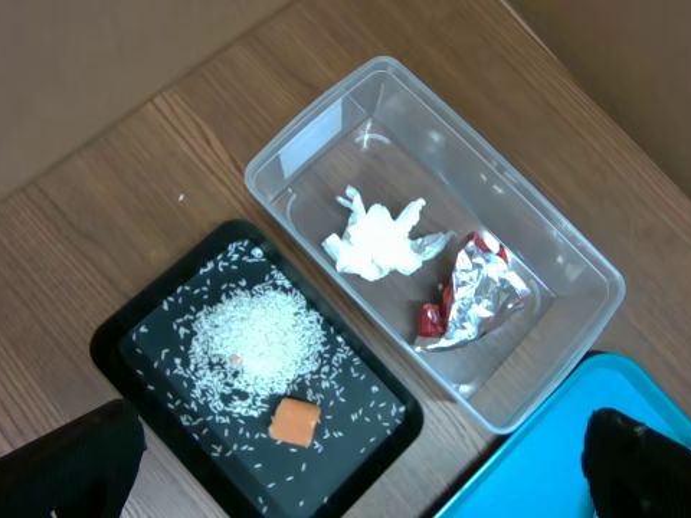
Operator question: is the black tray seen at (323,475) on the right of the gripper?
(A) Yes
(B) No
B
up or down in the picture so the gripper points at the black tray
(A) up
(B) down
B
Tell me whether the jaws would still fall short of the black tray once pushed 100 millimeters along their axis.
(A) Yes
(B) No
A
